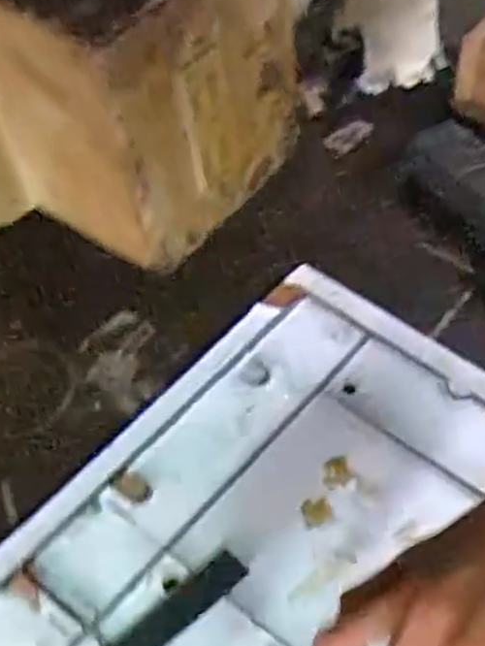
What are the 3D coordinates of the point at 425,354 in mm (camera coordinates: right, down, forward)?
(137, 23, 557)

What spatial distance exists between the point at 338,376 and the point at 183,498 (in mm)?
145

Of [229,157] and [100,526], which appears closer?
[229,157]

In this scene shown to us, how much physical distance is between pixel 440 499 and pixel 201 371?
0.20m

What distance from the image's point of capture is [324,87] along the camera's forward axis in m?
0.73

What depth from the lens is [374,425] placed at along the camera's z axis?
52.9cm

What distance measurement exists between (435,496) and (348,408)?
0.09 meters

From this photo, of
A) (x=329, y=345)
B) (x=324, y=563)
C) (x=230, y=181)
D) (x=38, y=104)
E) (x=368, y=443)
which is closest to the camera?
(x=38, y=104)

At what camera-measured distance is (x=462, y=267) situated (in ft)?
2.04

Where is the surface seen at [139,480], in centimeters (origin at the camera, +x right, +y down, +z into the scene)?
(-7.0, 10.8, 52.0)

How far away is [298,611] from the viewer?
45.3 centimetres

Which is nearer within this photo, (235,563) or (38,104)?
(38,104)

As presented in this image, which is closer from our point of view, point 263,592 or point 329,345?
point 263,592

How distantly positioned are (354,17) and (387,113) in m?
0.10

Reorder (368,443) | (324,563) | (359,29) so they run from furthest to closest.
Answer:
(359,29), (368,443), (324,563)

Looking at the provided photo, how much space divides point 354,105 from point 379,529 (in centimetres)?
42.8

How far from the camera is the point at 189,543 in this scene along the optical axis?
0.49 meters

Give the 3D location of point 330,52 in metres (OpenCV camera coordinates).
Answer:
(0.080, -0.234, 0.701)

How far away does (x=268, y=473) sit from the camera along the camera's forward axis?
0.51 metres

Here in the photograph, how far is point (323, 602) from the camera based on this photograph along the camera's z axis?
454mm

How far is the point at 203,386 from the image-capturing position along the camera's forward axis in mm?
562

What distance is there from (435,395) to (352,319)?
0.09 metres

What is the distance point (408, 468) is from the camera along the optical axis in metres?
0.50
